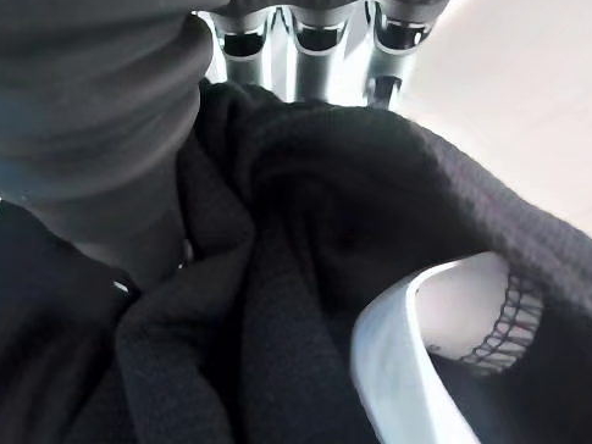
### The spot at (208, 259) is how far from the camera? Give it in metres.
The spot at (208, 259) sits 0.074 m from the camera.

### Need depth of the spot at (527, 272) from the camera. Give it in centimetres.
In this image, the depth of the spot at (527, 272) is roughly 7.5 cm.

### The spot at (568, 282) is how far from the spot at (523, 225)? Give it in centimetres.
A string stretched from the spot at (523, 225) to the spot at (568, 282) would measure 1.2 cm.

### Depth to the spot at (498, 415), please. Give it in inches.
The estimated depth of the spot at (498, 415) from the camera is 3.0 in.

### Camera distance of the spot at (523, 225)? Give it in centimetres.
Relative to the camera, the spot at (523, 225) sits at a depth of 7.7 cm.

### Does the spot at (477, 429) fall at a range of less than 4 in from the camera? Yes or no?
yes

